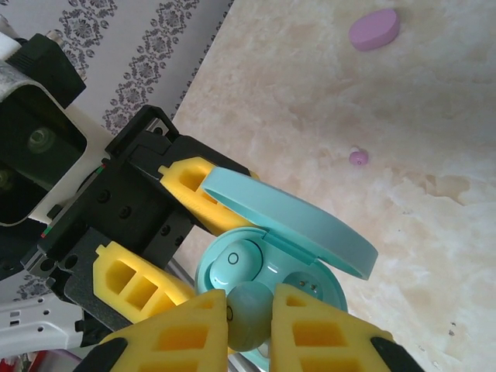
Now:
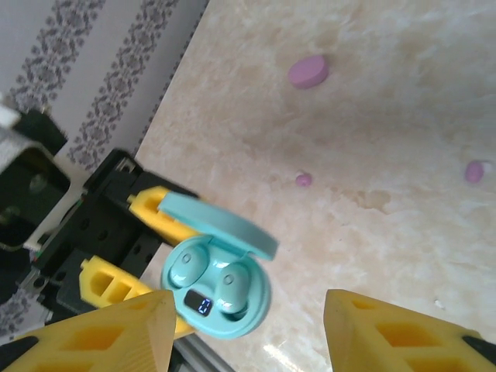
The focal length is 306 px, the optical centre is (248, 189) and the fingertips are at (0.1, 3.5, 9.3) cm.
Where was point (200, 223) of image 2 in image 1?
[256, 213]
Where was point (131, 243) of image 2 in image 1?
[159, 223]
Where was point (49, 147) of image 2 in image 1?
[57, 91]
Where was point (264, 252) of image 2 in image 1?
[349, 263]
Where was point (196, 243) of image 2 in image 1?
[246, 238]
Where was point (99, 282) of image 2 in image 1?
[117, 275]
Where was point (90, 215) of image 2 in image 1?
[111, 185]
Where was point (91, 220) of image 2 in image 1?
[113, 192]
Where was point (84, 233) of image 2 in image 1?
[102, 208]
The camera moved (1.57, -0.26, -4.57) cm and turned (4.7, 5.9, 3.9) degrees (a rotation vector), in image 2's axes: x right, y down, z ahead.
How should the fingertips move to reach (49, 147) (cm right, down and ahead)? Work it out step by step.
Match in image 1: (57, 91)
Lens distortion: small
Without the rotation = (57, 91) rotated by (-4.7, -5.9, -3.9) degrees = (9, 127)
Parallax in x = 9 - 49 = -40 px
Pixels from centre = 9 - 248 = -239 px
Depth = (focal length * move right - pixels from centre * move ahead) / parallax = (306 * 1.57 - (-239) * (-4.57)) / (-40) = (480.42 - 1092.23) / (-40) = -611.81 / (-40) = 15.3 cm
Right of the camera = (x - centre x) * depth / focal length = (49 - 248) * 15.3 / 306 = -10.0 cm
Down from the camera = (y - centre y) * depth / focal length = (147 - 189) * 15.3 / 306 = -2.1 cm
Offset = (right, down, depth) - fingertips = (-10.0, -2.1, 15.3) - (0.1, 3.5, 9.3) = (-10.1, -5.6, 6.0) cm
Between the fingers? no
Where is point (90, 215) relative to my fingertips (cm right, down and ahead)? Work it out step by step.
Match in image 1: (111, 185)
Lens distortion: small
Without the rotation = (111, 185) rotated by (-4.7, -5.9, -3.9) degrees = (72, 222)
Parallax in x = 72 - 90 = -18 px
Pixels from centre = 72 - 248 = -176 px
Depth = (focal length * move right - pixels from centre * move ahead) / parallax = (306 * 1.57 - (-176) * (-4.57)) / (-18) = (480.42 - 804.32) / (-18) = -323.9 / (-18) = 18.0 cm
Right of the camera = (x - centre x) * depth / focal length = (90 - 248) * 18.0 / 306 = -9.3 cm
Down from the camera = (y - centre y) * depth / focal length = (215 - 189) * 18.0 / 306 = 1.5 cm
Offset = (right, down, depth) - fingertips = (-9.3, 1.5, 18.0) - (0.1, 3.5, 9.3) = (-9.4, -2.0, 8.7) cm
Between the fingers? no
